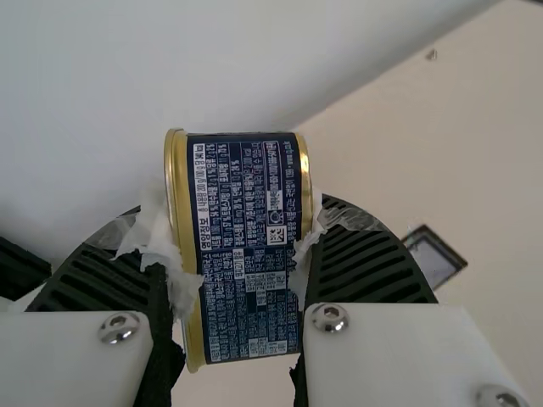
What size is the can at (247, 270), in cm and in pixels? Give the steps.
Real size ≈ 7.8 cm
Opposite edges: (233, 133), (257, 357)
Apparent size = √((257 − 233)² + (357 − 133)²) = 225 px
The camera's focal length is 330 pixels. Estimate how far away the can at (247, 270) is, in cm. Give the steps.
Depth = focal length × real size ÷ apparent size = 330 × 7.8 ÷ 225 = 11.4 cm
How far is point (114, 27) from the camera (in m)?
0.293
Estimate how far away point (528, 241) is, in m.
0.283
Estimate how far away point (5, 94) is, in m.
0.289
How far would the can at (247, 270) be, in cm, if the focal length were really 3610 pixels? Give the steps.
Depth = focal length × real size ÷ apparent size = 3610 × 7.8 ÷ 225 = 125.1 cm
